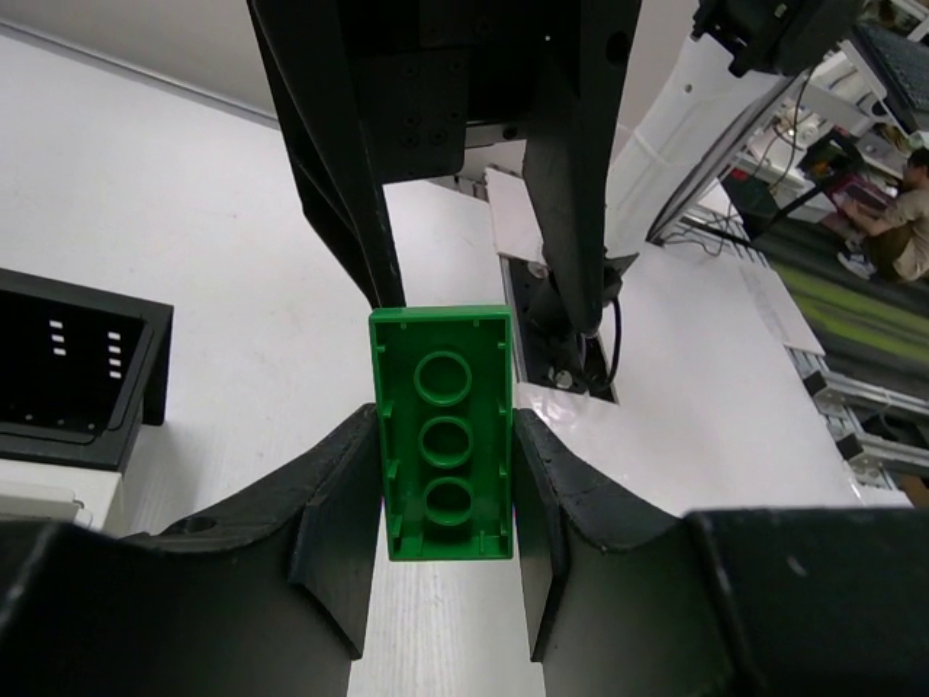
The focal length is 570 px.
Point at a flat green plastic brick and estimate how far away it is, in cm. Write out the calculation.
Position in the image: (442, 453)
Edges: (439, 308), (447, 559)
Size in the image = √((447 - 439)² + (559 - 308)²) = 251 px
Real size ≈ 6.2 cm
Distance = focal length × real size / size in the image = 570 × 6.2 / 251 = 14.1 cm
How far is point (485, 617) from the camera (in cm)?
42.9
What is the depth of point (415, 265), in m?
0.649
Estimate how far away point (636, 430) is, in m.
0.631
